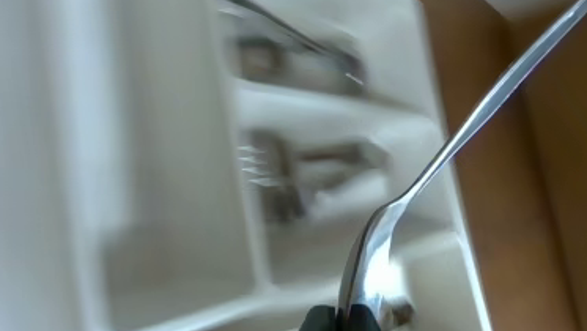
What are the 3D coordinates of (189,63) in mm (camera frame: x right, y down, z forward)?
(-49, -49, 249)

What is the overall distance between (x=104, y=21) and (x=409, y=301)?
0.31 m

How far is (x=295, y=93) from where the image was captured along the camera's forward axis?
11.25 inches

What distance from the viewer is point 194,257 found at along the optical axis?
0.800 ft

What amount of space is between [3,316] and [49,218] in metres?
0.04

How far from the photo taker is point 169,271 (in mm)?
245

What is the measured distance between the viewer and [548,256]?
2.683 ft

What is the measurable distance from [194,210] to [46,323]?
0.274ft

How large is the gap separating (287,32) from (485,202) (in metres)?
0.39

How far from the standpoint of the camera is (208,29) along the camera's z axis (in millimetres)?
245

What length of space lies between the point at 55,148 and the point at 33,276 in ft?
0.14

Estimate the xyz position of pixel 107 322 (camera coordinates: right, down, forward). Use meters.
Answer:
(-0.065, 0.056, 0.191)

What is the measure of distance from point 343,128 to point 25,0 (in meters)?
0.22

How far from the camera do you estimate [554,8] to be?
0.93 m

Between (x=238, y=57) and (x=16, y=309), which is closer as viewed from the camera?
(x=16, y=309)

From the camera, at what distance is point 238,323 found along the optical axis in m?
0.26

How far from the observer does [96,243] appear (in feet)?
0.75

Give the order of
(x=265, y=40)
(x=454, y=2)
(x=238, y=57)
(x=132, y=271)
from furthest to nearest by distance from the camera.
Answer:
(x=454, y=2)
(x=265, y=40)
(x=238, y=57)
(x=132, y=271)

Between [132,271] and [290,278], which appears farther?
[290,278]

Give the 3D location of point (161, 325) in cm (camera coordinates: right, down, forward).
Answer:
(-4.7, 5.8, 19.2)

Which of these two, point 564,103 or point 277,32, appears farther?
point 564,103

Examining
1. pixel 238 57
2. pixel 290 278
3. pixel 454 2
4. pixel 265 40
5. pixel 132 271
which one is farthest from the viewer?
pixel 454 2

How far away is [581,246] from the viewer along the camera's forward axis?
2.939ft
